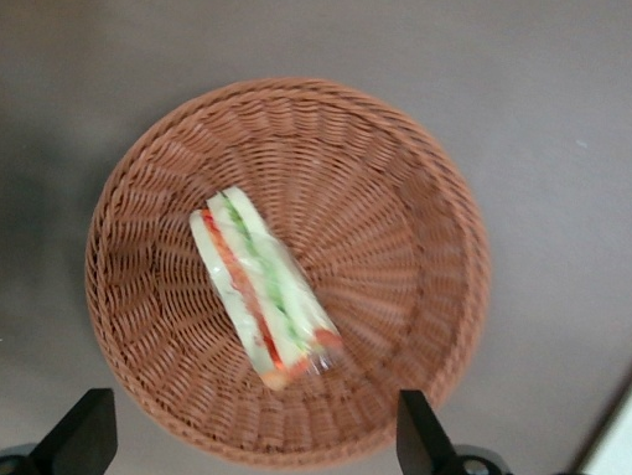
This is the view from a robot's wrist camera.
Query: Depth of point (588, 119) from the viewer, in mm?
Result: 384 millimeters
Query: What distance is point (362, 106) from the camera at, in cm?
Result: 32.7 centimeters
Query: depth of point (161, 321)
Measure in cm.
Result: 39.2 centimeters
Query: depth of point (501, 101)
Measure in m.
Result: 0.381 meters
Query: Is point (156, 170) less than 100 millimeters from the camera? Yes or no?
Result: no
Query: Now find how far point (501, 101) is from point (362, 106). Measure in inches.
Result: 5.0 inches
